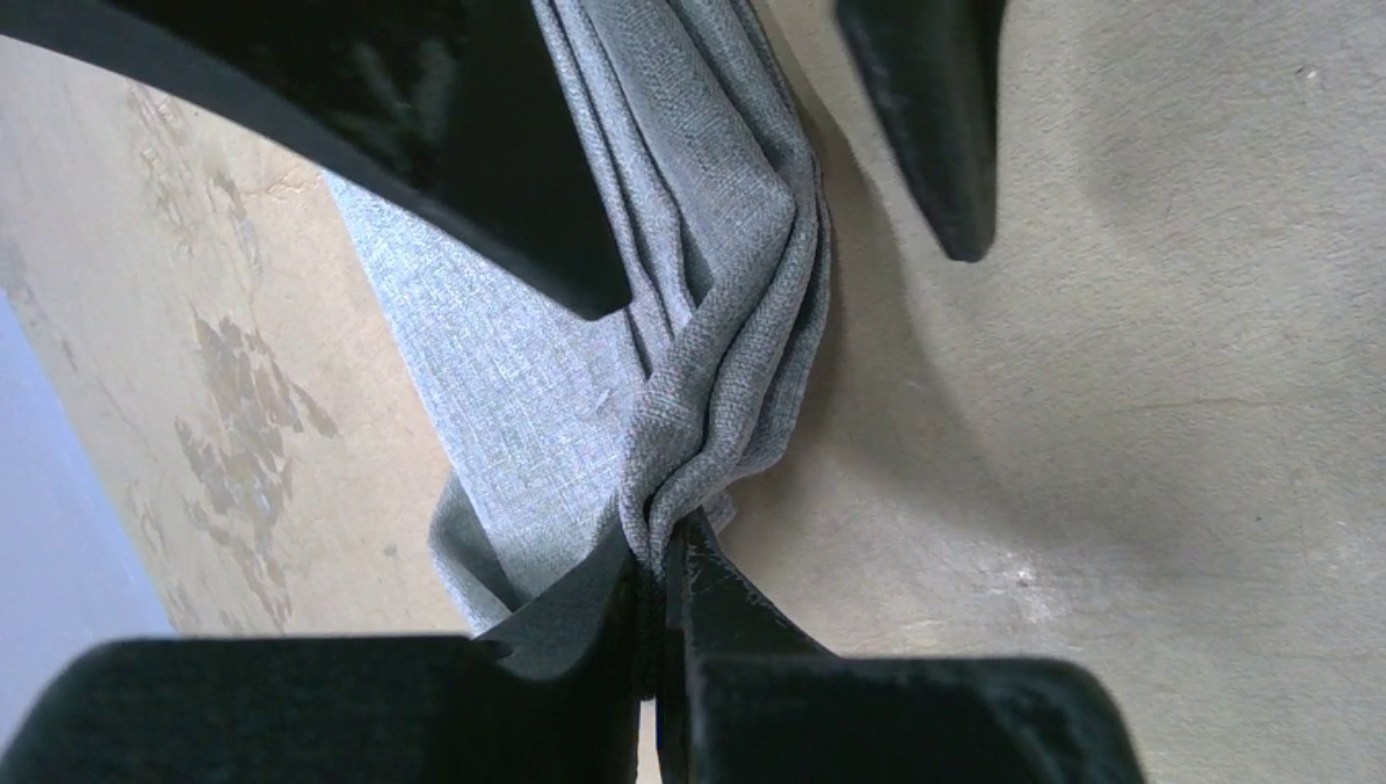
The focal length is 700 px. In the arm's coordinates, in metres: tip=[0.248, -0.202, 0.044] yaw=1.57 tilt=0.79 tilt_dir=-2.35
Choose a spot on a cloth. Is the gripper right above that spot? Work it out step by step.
Cloth: at (603, 417)
Spot straight below the gripper: (751, 465)
Offset right in the picture ≈ -0.037 m
Offset up in the picture ≈ 0.009 m
Picture right, in the arm's axes = (cos(yaw), sin(yaw)) = (cos(1.57), sin(1.57)) = (0.001, 1.000)
Picture up, in the arm's axes = (-sin(yaw), cos(yaw)) = (-1.000, 0.001)
Move = offset right × picture right + offset up × picture up = -0.037 × (0.001, 1.000) + 0.009 × (-1.000, 0.001) = (-0.009, -0.037) m
Goal = tip + move = (0.248, -0.202) + (-0.009, -0.037) = (0.239, -0.239) m
Length of the move = √((-0.009)² + (-0.037)²) = 0.038 m
Lined up (within 0.02 m)? 0.038 ≥ 0.02, so no
